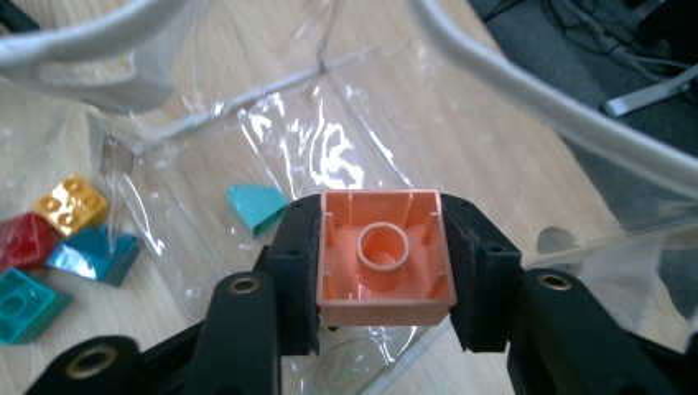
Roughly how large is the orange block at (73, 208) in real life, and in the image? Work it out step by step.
Real size ≈ 3.1 cm
Edge pixels: (55, 190), (91, 226)
Size in the image = √((91 - 55)² + (226 - 190)²) = 51 px
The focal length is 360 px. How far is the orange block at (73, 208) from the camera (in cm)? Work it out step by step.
Distance = focal length × real size / size in the image = 360 × 3.1 / 51 = 21.9 cm
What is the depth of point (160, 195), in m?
0.26
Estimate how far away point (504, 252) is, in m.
0.07
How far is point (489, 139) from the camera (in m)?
0.35
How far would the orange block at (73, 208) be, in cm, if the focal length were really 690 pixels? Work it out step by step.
Distance = focal length × real size / size in the image = 690 × 3.1 / 51 = 41.9 cm
